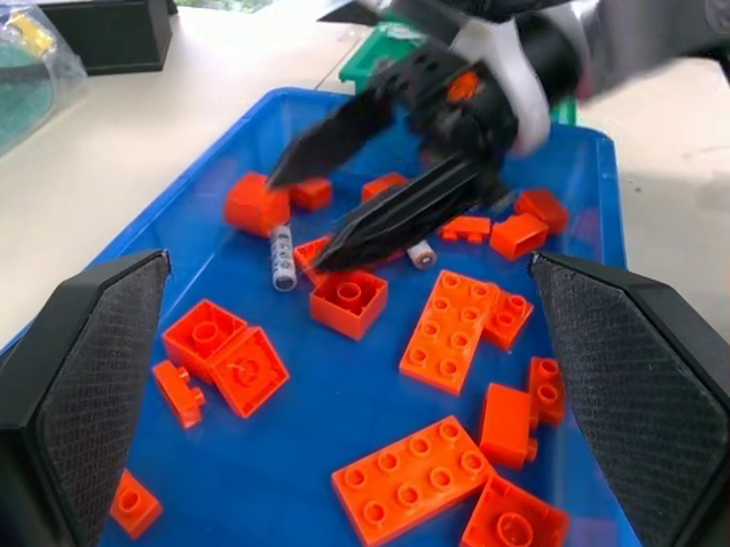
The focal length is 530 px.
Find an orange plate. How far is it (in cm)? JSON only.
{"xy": [431, 470], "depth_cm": 20.6}
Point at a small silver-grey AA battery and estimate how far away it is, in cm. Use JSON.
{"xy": [280, 238], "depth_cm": 31.0}
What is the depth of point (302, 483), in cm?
21.5
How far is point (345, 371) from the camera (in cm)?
25.6
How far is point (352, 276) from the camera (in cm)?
27.2
